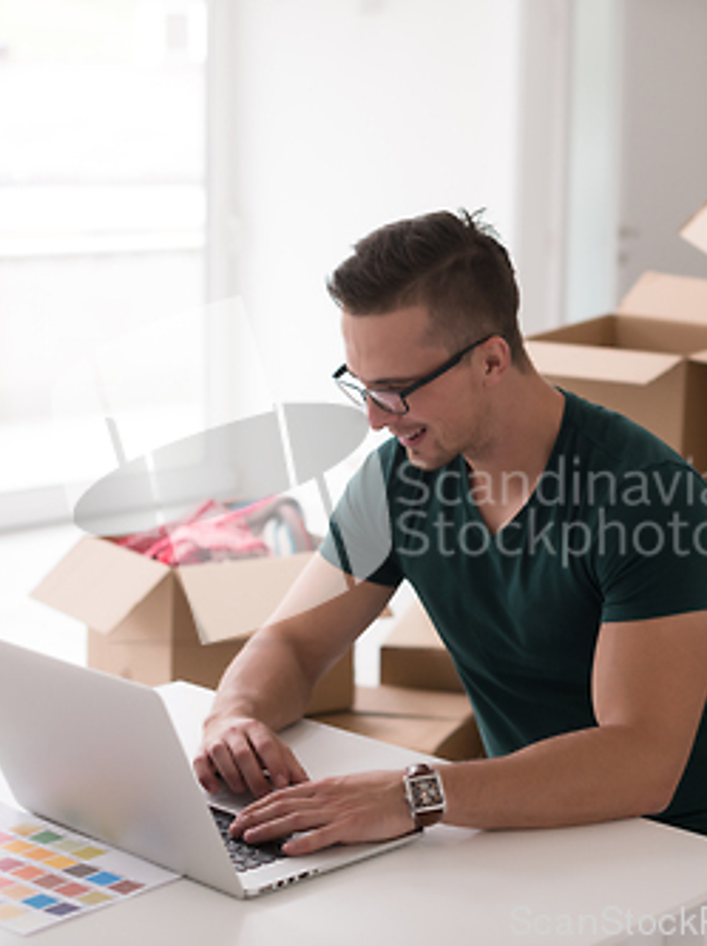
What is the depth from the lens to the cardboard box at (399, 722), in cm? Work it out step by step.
Opposite edges: (315, 718), (479, 734)
True size across the line of sight ≈ 28.6 cm
Apparent size = √((479 - 315)² + (734 - 718)²) = 165 px
Focal length ≈ 1410 px
Depth = focal length · true size / apparent size = 1410 · 28.6 / 165 = 244.4 cm
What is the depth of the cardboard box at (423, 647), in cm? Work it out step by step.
Opposite edges: (417, 599), (417, 690)
True size across the line of sight ≈ 16.6 cm
Apparent size = 690 - 599 = 91 px
Depth = focal length · true size / apparent size = 1410 · 16.6 / 91 = 257.2 cm
